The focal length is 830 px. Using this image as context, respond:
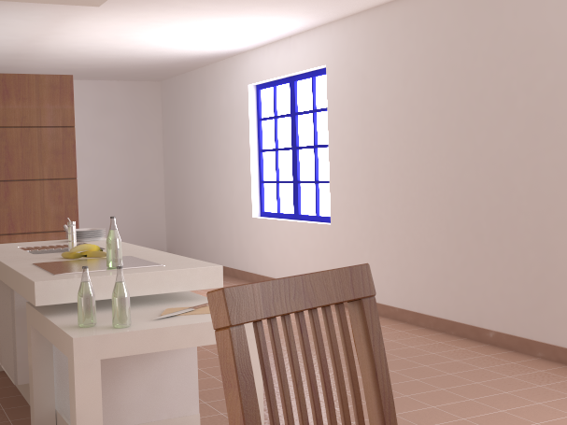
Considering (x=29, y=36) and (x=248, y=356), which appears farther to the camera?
(x=29, y=36)

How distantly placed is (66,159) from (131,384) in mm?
3217

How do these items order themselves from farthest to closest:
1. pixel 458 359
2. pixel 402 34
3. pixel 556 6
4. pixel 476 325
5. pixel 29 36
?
pixel 29 36
pixel 402 34
pixel 476 325
pixel 458 359
pixel 556 6

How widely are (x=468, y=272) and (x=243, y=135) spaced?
3979 mm

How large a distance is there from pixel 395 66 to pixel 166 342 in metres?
3.88

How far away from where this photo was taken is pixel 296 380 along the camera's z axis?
4.11 ft

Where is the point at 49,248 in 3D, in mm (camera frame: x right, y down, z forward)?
(-1389, 215, 4937)

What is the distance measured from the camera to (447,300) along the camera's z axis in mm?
5976

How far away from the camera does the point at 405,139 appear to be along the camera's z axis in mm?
6336

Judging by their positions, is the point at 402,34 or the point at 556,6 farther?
the point at 402,34

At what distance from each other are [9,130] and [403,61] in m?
3.01

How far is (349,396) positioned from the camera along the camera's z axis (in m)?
4.43

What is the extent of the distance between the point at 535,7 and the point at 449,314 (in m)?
2.22

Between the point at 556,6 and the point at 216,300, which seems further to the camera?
the point at 556,6

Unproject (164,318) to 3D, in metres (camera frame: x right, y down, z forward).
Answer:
(-0.47, 0.42, 3.32)

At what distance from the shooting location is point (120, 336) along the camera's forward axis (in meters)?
3.05

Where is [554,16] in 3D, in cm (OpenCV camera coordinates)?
(162, -117, 489)

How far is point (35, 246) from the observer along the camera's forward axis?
5.15 m

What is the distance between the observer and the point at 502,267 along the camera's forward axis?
5.43 m

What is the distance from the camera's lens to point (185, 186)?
428 inches

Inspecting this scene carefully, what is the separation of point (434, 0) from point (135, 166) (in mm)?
6433

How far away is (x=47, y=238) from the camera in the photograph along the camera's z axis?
6.35 metres

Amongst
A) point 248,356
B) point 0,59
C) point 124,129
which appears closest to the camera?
point 248,356
